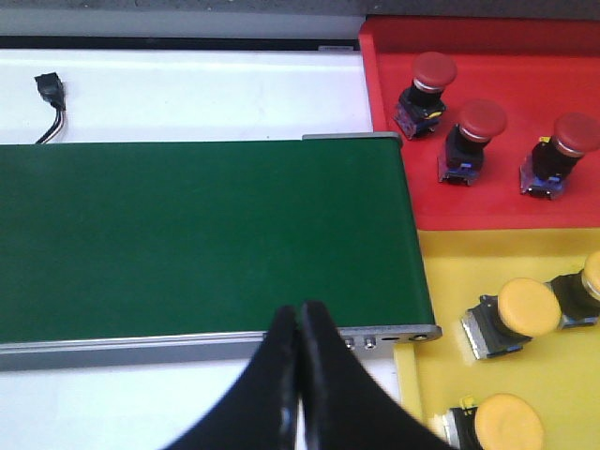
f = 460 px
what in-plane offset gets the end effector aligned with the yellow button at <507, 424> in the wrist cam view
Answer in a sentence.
Move 0.113 m to the right and 0.129 m down.

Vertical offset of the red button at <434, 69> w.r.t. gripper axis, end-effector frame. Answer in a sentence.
Move 0.048 m up.

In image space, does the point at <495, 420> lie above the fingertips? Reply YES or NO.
NO.

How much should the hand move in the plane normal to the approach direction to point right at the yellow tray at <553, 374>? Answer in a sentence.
The in-plane displacement from the gripper axis to the yellow tray at <553, 374> amounts to 0.185 m to the right and 0.160 m down.

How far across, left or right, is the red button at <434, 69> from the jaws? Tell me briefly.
0.110 m to the right, roughly.

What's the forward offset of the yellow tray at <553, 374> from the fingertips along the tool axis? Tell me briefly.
About 0.184 m along the axis.

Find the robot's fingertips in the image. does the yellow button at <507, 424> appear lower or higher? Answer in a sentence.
In the image, the yellow button at <507, 424> appears lower than the robot's fingertips.

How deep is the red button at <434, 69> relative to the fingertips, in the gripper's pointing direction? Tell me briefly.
0.311 m more.

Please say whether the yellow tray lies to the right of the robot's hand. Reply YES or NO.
YES

